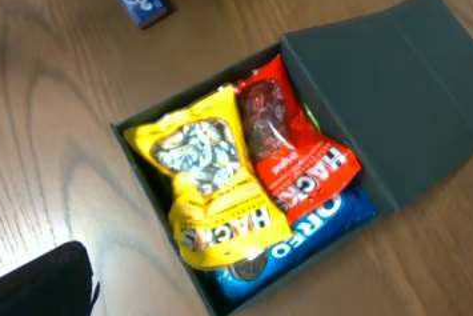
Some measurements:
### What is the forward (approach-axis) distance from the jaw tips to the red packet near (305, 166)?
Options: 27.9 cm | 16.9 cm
27.9 cm

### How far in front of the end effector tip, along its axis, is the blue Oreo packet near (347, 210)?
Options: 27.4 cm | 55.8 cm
27.4 cm

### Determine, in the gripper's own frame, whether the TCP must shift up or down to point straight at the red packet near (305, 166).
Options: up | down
down

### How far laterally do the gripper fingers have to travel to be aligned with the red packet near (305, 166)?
Right 0.9 cm.

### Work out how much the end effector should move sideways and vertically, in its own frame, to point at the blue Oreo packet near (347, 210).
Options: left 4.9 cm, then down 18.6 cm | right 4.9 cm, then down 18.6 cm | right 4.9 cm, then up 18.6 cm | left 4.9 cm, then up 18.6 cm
right 4.9 cm, then down 18.6 cm

